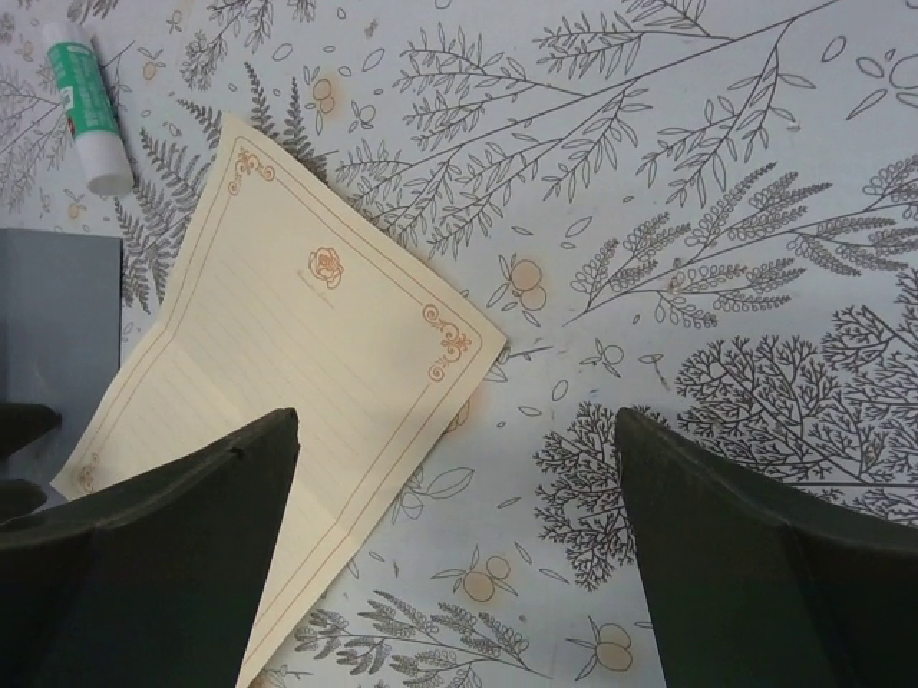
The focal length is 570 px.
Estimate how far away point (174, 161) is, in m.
0.253
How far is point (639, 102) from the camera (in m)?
0.159
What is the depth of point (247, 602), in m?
0.117
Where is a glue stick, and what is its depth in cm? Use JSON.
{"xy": [72, 56], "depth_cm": 25.8}
